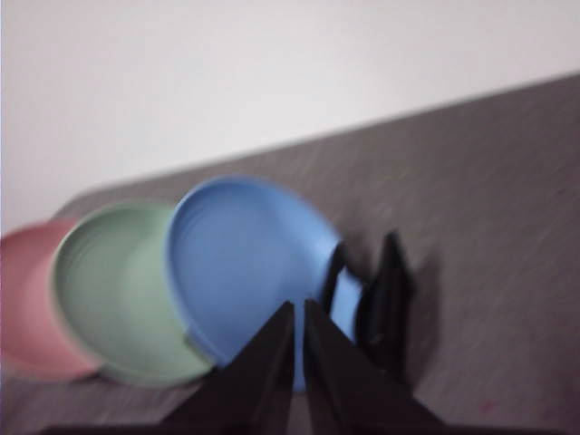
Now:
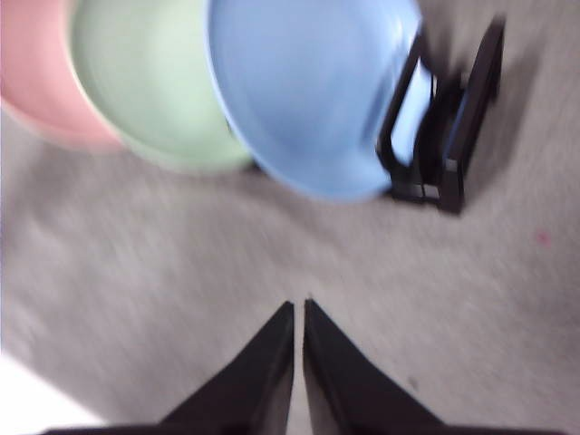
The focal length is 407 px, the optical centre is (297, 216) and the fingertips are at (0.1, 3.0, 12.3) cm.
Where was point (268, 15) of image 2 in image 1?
[223, 244]
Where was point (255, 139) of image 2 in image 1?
[212, 337]
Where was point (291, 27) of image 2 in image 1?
[240, 251]
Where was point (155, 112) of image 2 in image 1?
[129, 335]
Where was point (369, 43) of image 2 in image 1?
[303, 260]
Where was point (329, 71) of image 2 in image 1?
[272, 281]
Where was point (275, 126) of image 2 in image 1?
[231, 326]
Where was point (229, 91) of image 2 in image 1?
[190, 302]
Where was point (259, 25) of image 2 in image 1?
[217, 251]
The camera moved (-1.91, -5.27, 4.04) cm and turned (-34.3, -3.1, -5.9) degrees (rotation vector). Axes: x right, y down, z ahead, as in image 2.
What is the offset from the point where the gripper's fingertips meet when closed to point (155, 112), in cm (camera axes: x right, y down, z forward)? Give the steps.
Same point in image 1: (129, 335)
Lens distortion: small
Without the rotation = (129, 335) rotated by (34.3, 3.1, 5.9) degrees = (153, 67)
Parallax in y = 67 − 112 = -45 px
Pixels from centre = 67 − 216 = -149 px
Depth = (focal length × move down − pixels from centre × move ahead) ÷ parallax = (407 × (-5.27) − (-149) × 4.04) ÷ (-45) = (-2144.89 − (-601.96)) ÷ (-45) = -1542.93 ÷ (-45) = 34.3 cm
Right of the camera ≈ -11.8 cm
Down from the camera ≈ -8.6 cm
From the fingertips = (right, down, depth) − fingertips = (-11.8, -8.6, 34.3) − (0.1, 3.0, 12.3) = (-11.9, -11.6, 22.0) cm
If I closed now, would that point be between the fingertips? no
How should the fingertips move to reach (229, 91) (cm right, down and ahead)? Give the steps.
Same point in image 1: (190, 302)
Lens distortion: small
Without the rotation = (190, 302) rotated by (34.3, 3.1, 5.9) degrees = (212, 38)
Parallax in y = 38 − 91 = -53 px
Pixels from centre = 38 − 216 = -178 px
Depth = (focal length × move down − pixels from centre × move ahead) ÷ parallax = (407 × (-5.27) − (-178) × 4.04) ÷ (-53) = (-2144.89 − (-719.12)) ÷ (-53) = -1425.77 ÷ (-53) = 26.9 cm
Right of the camera = (x − centre x) × depth ÷ focal length = (229 − 297) × 26.9 ÷ 407 = -4.5 cm
Down from the camera = (y − centre y) × depth ÷ focal length = (91 − 216) × 26.9 ÷ 407 = -8.3 cm
From the fingertips = (right, down, depth) − fingertips = (-4.5, -8.3, 26.9) − (0.1, 3.0, 12.3) = (-4.6, -11.3, 14.6) cm
If I closed now, would that point be between the fingertips? no
